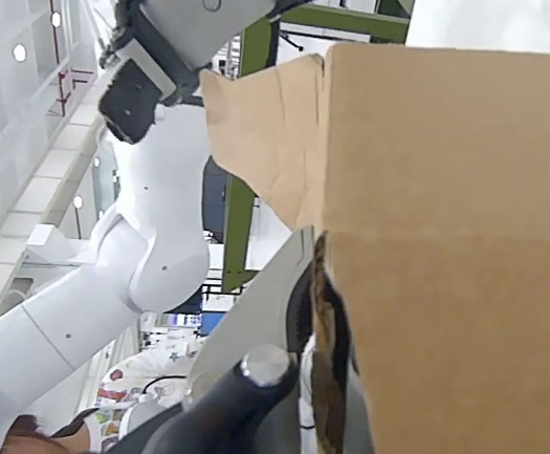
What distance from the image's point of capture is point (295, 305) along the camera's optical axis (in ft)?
0.325

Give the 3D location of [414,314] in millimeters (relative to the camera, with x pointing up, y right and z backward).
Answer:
(-10, 16, -59)

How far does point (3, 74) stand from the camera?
607.2 centimetres

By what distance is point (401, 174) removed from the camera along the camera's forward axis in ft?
0.250

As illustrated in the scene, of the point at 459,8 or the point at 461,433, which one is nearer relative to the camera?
the point at 461,433

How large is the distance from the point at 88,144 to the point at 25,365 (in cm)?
646.4

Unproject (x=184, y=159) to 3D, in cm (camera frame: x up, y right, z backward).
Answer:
(6.4, -8.5, -47.7)

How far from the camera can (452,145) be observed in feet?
0.272

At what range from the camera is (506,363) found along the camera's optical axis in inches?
2.12

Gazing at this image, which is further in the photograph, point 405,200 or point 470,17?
point 470,17

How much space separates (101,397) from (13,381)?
1.718 ft

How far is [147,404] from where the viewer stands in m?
0.916

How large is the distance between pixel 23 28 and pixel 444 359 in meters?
7.261

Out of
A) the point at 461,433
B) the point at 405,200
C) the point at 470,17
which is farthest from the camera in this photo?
the point at 470,17

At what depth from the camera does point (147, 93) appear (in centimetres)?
22.0

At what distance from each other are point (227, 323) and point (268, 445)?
27mm

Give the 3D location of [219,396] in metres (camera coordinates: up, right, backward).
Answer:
(-0.026, -0.009, -0.081)

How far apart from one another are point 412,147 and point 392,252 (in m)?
0.026

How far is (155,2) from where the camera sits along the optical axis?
0.224 m

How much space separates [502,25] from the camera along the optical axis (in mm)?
339

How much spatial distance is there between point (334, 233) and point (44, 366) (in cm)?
51.8

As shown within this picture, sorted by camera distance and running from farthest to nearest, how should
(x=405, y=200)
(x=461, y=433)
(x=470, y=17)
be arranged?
(x=470, y=17), (x=405, y=200), (x=461, y=433)
